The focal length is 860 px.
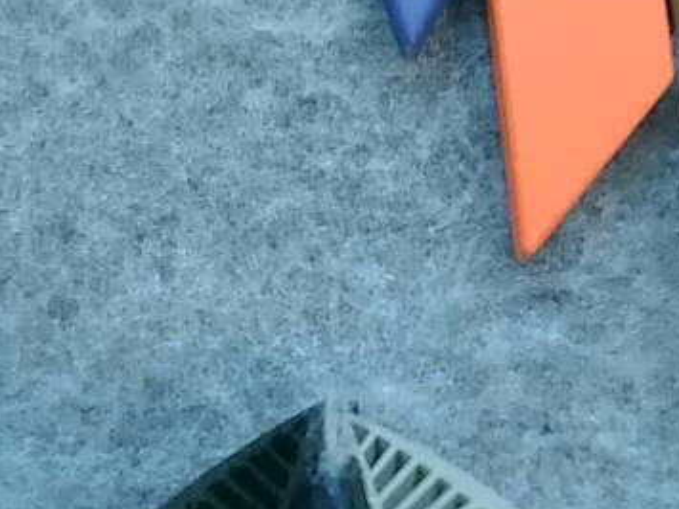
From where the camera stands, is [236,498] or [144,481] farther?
[144,481]

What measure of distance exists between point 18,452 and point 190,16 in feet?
0.24

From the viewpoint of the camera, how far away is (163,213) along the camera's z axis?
5.36 inches

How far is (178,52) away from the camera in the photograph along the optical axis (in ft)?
0.46

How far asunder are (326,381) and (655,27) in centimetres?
7.0

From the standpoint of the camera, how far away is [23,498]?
5.24 inches

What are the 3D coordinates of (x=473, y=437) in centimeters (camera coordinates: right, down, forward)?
(2.0, 2.7, 12.7)

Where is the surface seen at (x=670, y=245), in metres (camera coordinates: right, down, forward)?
(0.050, -0.001, 0.127)

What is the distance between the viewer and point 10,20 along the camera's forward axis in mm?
142

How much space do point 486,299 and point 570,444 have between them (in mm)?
25

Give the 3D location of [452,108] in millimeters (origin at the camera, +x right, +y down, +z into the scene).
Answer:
(17, -22, 133)

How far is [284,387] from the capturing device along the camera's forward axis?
13.1 cm

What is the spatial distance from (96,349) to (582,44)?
8.5 centimetres

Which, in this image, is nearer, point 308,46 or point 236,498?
point 236,498

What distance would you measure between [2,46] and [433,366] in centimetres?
8.4

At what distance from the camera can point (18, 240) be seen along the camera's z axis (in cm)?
13.8

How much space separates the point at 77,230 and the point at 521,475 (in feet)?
0.26

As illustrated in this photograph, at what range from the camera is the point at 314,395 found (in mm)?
130

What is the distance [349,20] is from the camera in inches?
5.38

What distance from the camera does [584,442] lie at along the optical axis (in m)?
0.12

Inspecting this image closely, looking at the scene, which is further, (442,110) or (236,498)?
(442,110)
